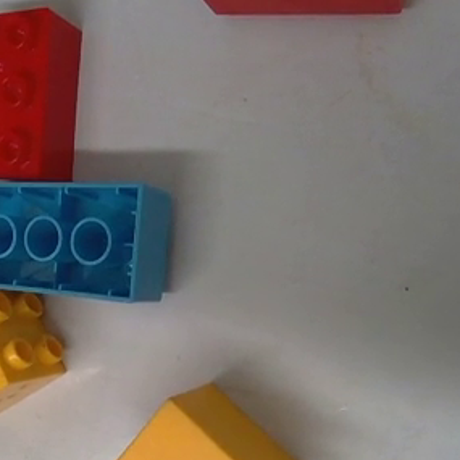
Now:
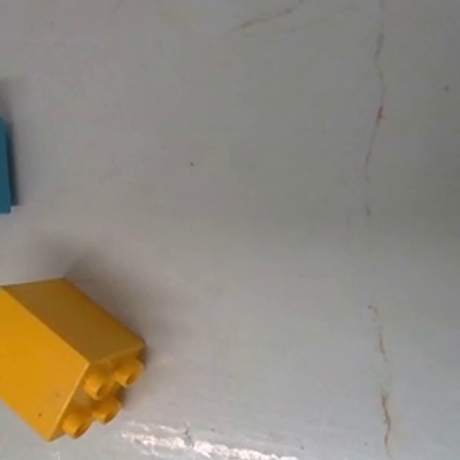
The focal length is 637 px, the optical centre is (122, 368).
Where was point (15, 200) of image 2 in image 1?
[167, 288]
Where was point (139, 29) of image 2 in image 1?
[364, 129]
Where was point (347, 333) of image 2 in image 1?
out of view
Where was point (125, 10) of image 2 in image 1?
[348, 105]
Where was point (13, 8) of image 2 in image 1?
[200, 76]
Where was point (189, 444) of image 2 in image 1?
out of view
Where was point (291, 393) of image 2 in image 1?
out of view
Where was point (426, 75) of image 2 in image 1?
out of view
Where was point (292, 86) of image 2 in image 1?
out of view
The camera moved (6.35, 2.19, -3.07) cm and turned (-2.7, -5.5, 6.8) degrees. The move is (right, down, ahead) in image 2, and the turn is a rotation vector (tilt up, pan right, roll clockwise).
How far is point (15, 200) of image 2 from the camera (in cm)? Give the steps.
Match in image 1: (167, 288)
Lens distortion: small
With the camera's turn undone = (167, 288) rotated by (2.7, 5.5, -6.8) degrees = (218, 248)
Parallax in x = 218 - 15 = 203 px
Pixels from centre = 218 - 122 = 96 px
Depth = (focal length * move right - pixels from centre * move ahead) / parallax = (637 * 6.35 - 96 * (-3.07)) / 203 = (4044.95 - (-294.72)) / 203 = 4339.67 / 203 = 21.4 cm
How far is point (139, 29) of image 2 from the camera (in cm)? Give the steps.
Match in image 1: (364, 129)
Lens distortion: small
With the camera's turn undone = (364, 129) rotated by (2.7, 5.5, -6.8) degrees = (408, 51)
Parallax in x = 408 - 139 = 269 px
Pixels from centre = 408 - 122 = 286 px
Depth = (focal length * move right - pixels from centre * move ahead) / parallax = (637 * 6.35 - 286 * (-3.07)) / 269 = (4044.95 - (-878.02)) / 269 = 4922.97 / 269 = 18.3 cm
